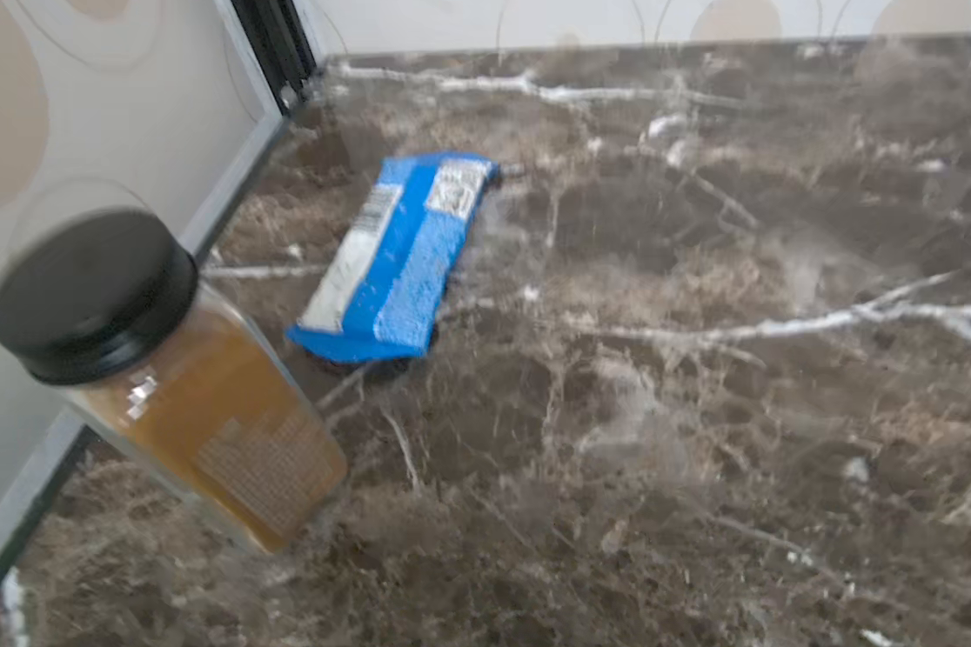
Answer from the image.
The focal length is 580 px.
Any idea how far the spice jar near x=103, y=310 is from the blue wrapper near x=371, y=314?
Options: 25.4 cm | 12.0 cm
12.0 cm
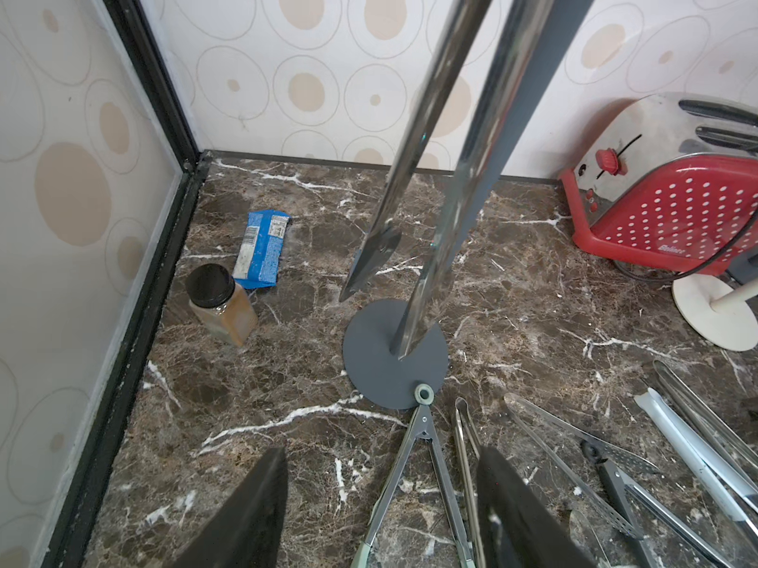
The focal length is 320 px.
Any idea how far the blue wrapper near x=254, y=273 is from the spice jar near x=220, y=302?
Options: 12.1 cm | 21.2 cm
12.1 cm
